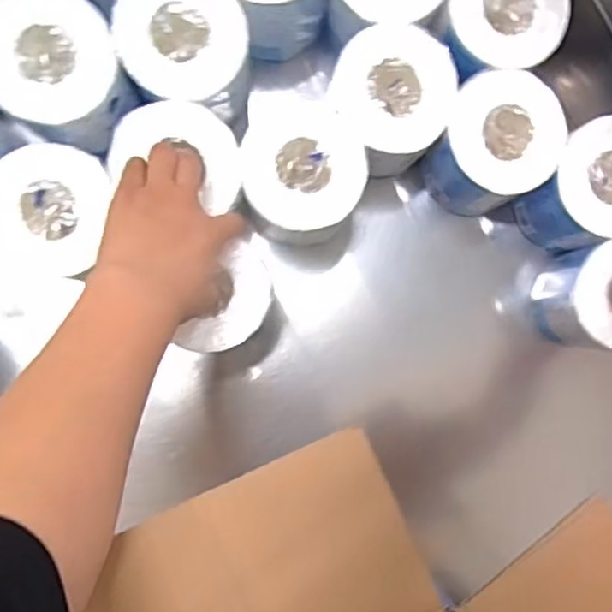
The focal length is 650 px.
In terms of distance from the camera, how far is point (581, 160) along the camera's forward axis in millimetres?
535

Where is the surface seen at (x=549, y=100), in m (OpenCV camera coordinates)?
(0.199, -0.164, 0.537)

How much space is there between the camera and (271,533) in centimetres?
30.9

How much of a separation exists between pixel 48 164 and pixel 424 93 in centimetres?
29.1

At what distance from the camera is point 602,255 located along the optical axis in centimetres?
53.0

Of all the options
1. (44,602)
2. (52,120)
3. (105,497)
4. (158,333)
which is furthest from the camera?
(52,120)

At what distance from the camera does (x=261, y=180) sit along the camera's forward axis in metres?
0.523

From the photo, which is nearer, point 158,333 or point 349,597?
point 349,597

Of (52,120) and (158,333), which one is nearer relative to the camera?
(158,333)

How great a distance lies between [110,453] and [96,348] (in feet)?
0.182

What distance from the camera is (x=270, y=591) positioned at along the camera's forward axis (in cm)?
30.2

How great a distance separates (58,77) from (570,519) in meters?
0.468

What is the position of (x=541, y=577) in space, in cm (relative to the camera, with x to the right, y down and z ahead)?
(12.1, 14.0, 31.1)

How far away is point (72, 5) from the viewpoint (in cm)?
52.6

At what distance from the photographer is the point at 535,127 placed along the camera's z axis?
0.532 m

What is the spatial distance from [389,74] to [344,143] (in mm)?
64

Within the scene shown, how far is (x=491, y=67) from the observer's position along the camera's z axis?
53.8 centimetres

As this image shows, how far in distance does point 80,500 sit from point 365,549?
0.432 feet

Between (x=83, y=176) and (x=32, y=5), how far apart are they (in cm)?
12.7

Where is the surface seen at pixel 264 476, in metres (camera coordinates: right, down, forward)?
(-0.020, 0.086, 0.317)

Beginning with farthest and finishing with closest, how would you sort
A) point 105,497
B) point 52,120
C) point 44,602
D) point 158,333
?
1. point 52,120
2. point 158,333
3. point 105,497
4. point 44,602

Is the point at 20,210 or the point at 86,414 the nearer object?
the point at 86,414

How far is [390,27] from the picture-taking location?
0.529 meters
